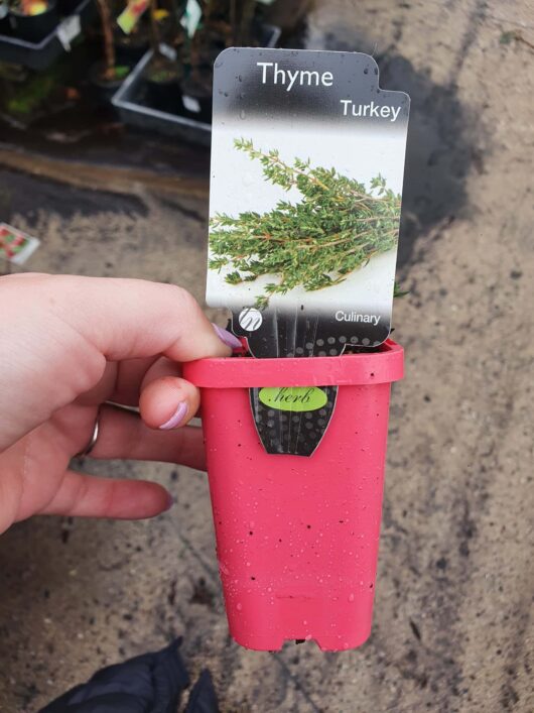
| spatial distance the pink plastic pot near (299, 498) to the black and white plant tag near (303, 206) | 4 inches. |
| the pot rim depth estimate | 14 inches. |
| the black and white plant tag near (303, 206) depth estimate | 14 inches. |
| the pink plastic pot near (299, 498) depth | 14 inches. |
